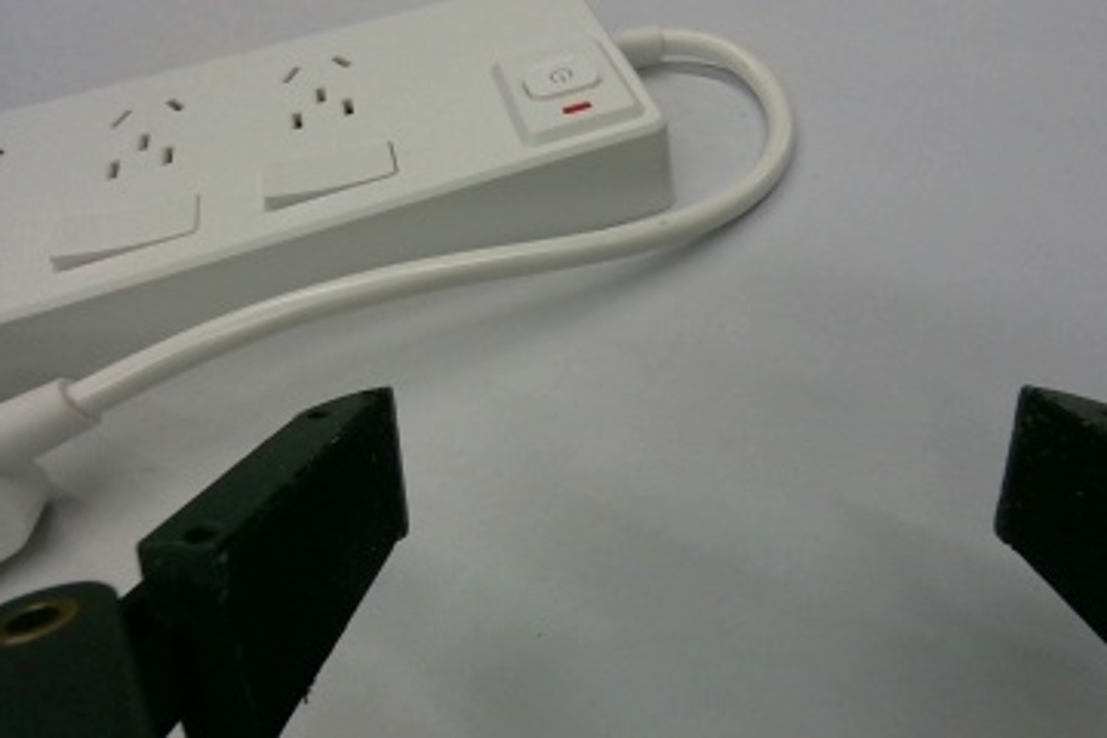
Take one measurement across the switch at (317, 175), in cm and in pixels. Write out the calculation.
Actual span: about 2.9 cm
Opposite edges: (261, 189), (392, 157)
Apparent span = sqrt((392 - 261)^2 + (189 - 157)^2) = 135 px
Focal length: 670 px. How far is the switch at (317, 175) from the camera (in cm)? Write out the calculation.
Distance = focal length * actual span / apparent span = 670 * 2.9 / 135 = 14.4 cm
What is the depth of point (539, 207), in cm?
15.7
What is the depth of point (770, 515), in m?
0.121
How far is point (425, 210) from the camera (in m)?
0.148
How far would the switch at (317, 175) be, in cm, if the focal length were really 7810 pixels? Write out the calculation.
Distance = focal length * actual span / apparent span = 7810 * 2.9 / 135 = 167.8 cm
